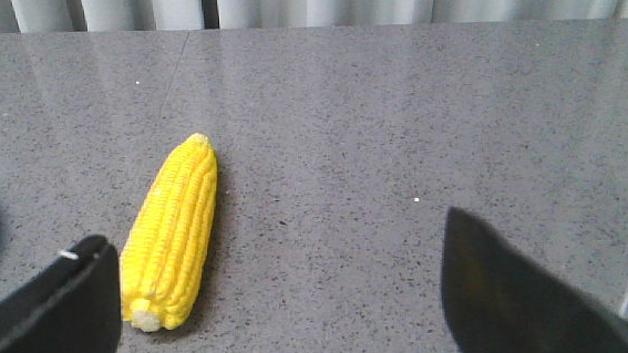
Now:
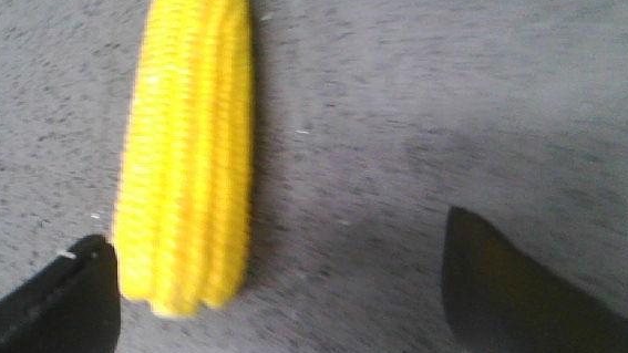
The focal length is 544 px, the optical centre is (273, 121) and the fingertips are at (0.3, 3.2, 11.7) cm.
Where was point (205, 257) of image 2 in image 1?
[175, 273]
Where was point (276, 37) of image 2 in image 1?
[232, 201]
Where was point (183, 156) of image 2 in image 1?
[169, 222]
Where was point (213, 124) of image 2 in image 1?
[190, 213]
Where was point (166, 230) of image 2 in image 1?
[153, 253]
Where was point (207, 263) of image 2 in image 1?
[176, 278]
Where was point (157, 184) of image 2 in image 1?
[151, 233]
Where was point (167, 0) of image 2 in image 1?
[172, 160]
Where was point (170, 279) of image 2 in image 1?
[151, 279]
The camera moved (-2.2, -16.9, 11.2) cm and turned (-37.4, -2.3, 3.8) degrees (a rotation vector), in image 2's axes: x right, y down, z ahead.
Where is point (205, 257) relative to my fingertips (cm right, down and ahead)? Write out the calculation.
Match in image 1: (175, 273)
Lens distortion: small
Without the rotation = (175, 273) rotated by (37.4, 2.3, -3.8) degrees = (193, -90)
Disparity in y = -90 - 257 = -347 px
Pixels from centre = -90 - 121 = -211 px
Depth = (focal length × move down - pixels from centre × move ahead) / disparity = (544 × (-16.9) - (-211) × 11.2) / (-347) = (-9193.6 - (-2363.2)) / (-347) = -6830.4 / (-347) = 19.7 cm
Right of the camera = (x - centre x) × depth / focal length = (205 - 273) × 19.7 / 544 = -2.5 cm
Down from the camera = (y - centre y) × depth / focal length = (257 - 121) × 19.7 / 544 = 4.9 cm
From the fingertips = (right, down, depth) - fingertips = (-2.5, 4.9, 19.7) - (0.3, 3.2, 11.7) = (-2.8, 1.7, 8.0) cm
Between the fingers? no
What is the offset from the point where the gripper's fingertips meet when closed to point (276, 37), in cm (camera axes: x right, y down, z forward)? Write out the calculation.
Match in image 1: (232, 201)
Lens distortion: small
Without the rotation = (232, 201) rotated by (37.4, 2.3, -3.8) degrees = (244, -178)
Disparity in y = -178 - 37 = -215 px
Pixels from centre = -178 - 121 = -299 px
Depth = (focal length × move down - pixels from centre × move ahead) / disparity = (544 × (-16.9) - (-299) × 11.2) / (-215) = (-9193.6 - (-3348.8)) / (-215) = -5844.8 / (-215) = 27.2 cm
Right of the camera = (x - centre x) × depth / focal length = (276 - 273) × 27.2 / 544 = 0.1 cm
Down from the camera = (y - centre y) × depth / focal length = (37 - 121) × 27.2 / 544 = -4.2 cm
From the fingertips = (right, down, depth) - fingertips = (0.1, -4.2, 27.2) - (0.3, 3.2, 11.7) = (-0.2, -7.4, 15.5) cm
Between the fingers? no
